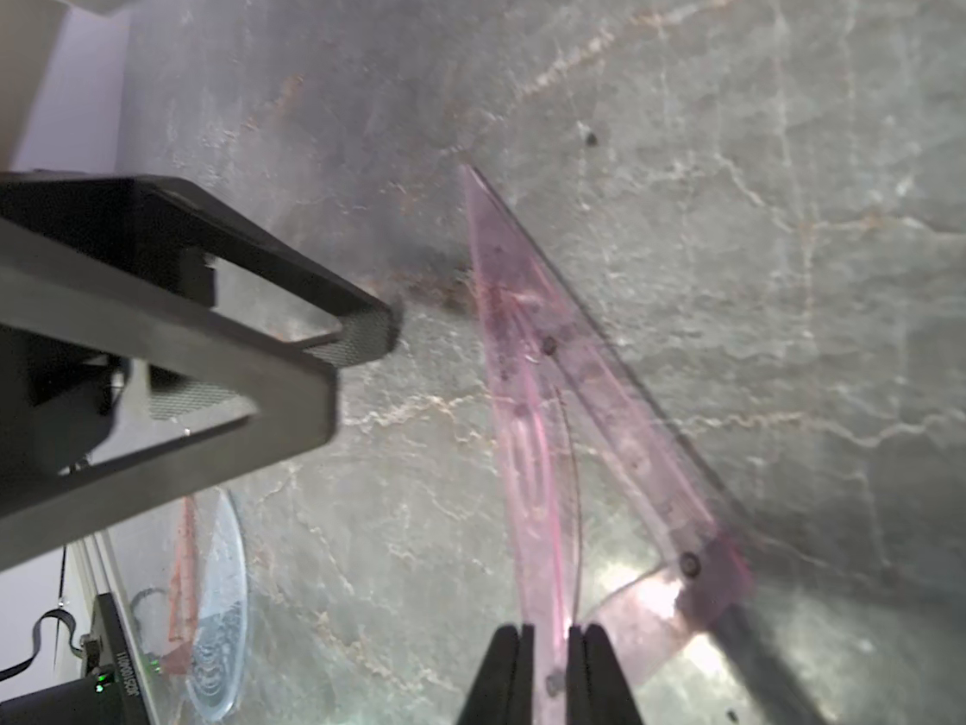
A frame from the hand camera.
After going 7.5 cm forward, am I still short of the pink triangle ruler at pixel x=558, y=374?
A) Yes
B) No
B
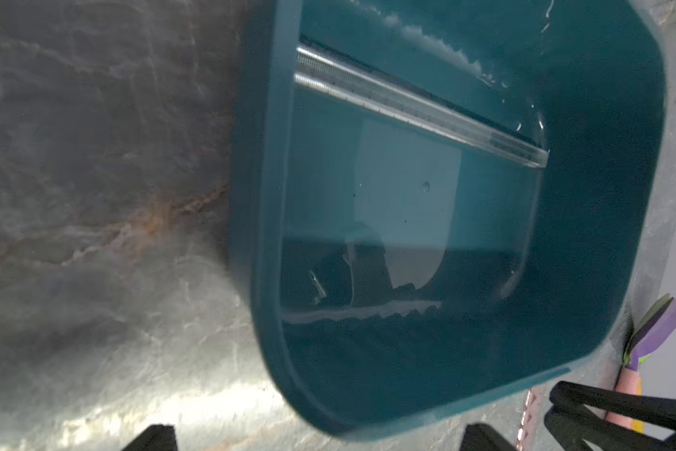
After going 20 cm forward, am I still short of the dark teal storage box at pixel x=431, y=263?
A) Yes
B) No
B
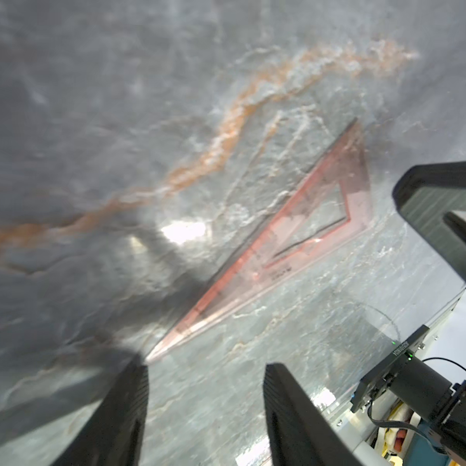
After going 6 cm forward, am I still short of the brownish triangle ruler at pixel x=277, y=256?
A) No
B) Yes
A
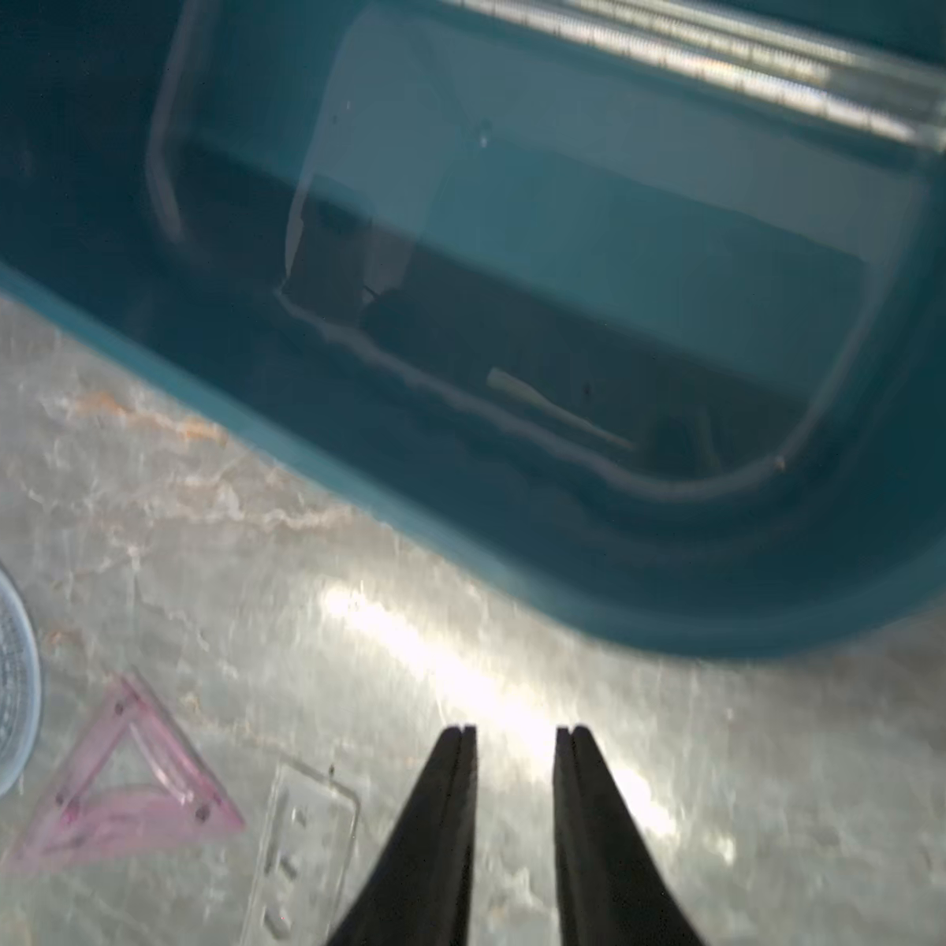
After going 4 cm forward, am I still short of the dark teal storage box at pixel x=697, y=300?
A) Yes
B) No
A
